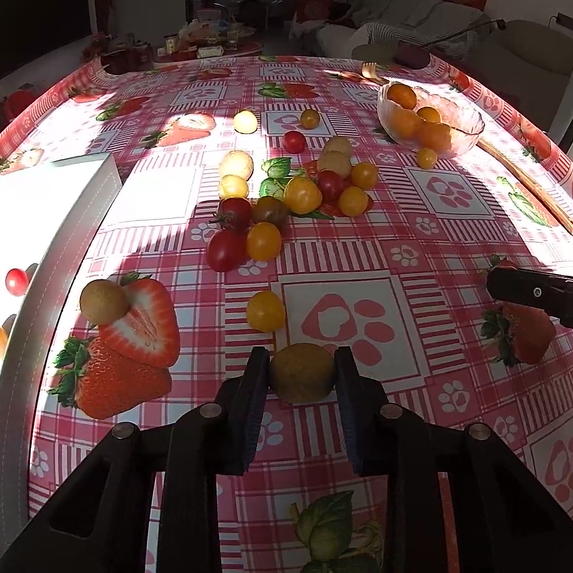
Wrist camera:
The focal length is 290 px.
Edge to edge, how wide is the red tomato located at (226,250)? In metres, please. It measures about 0.022 m.
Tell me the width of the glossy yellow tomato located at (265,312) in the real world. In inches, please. Close to 0.7 in.
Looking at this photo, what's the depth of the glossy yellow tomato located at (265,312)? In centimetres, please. It's about 13.6 cm away.
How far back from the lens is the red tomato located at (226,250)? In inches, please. Looks like 6.0 in.
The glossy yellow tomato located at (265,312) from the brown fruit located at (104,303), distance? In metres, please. I get 0.084 m.
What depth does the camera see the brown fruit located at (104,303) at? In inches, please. About 4.9 in.
